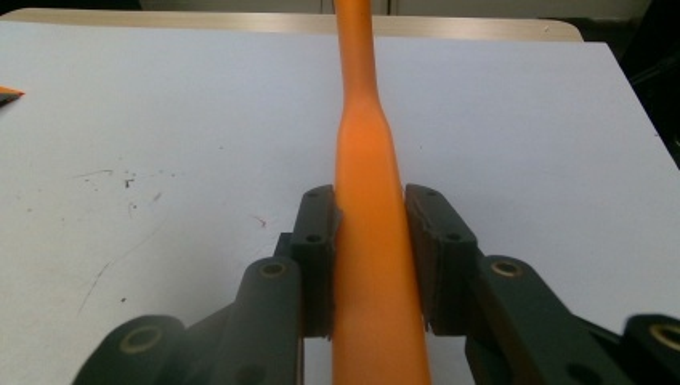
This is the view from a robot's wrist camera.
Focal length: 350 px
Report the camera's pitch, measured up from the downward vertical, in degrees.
42°.

